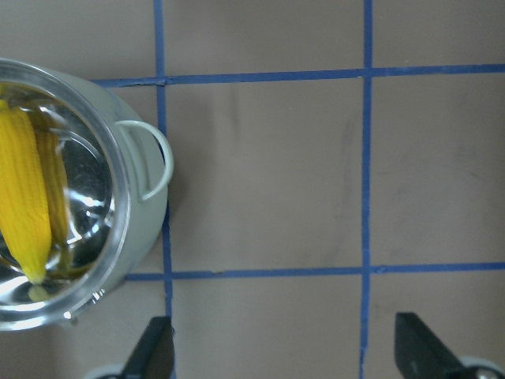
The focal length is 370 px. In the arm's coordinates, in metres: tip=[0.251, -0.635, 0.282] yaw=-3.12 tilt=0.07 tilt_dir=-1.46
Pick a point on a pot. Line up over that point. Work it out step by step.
Pot: pixel (118, 159)
Where the gripper would land: (267, 229)
Gap right in the picture ≈ -0.124 m
Gap up in the picture ≈ 0.082 m
Picture right, in the arm's axes = (cos(yaw), sin(yaw)) = (cos(-3.12), sin(-3.12)) = (-1.000, -0.022)
Picture up, in the arm's axes = (-sin(yaw), cos(yaw)) = (0.022, -1.000)
Move = gap right × picture right + gap up × picture up = -0.124 × (-1.000, -0.022) + 0.082 × (0.022, -1.000) = (0.126, -0.079) m
New position = tip + move = (0.251, -0.635) + (0.126, -0.079) = (0.377, -0.714) m
Length of the move = √(0.126² + (-0.079)²) = 0.149 m
Lined up already (within 0.02 m)? 0.149 ≥ 0.02, so no
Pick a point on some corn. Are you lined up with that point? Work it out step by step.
Corn: pixel (25, 225)
Where the gripper would land: (267, 229)
Gap right in the picture ≈ -0.241 m
Gap up in the picture ≈ 0.023 m
Picture right, in the arm's axes = (cos(yaw), sin(yaw)) = (cos(-3.12), sin(-3.12)) = (-1.000, -0.022)
Picture up, in the arm's axes = (-sin(yaw), cos(yaw)) = (0.022, -1.000)
Move = gap right × picture right + gap up × picture up = -0.241 × (-1.000, -0.022) + 0.023 × (0.022, -1.000) = (0.242, -0.018) m
New position = tip + move = (0.251, -0.635) + (0.242, -0.018) = (0.493, -0.653) m
Length of the move = √(0.242² + (-0.018)²) = 0.243 m
Lined up (within 0.02 m)? 0.243 ≥ 0.02, so no
